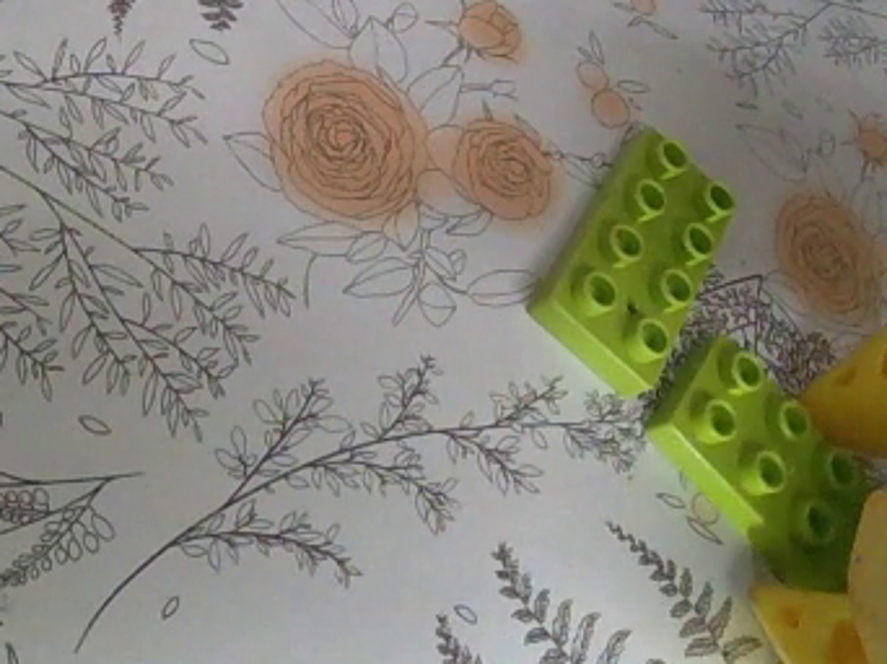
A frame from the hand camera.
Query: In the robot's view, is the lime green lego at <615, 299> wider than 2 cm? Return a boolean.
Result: True
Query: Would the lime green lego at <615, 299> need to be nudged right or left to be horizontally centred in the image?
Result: left
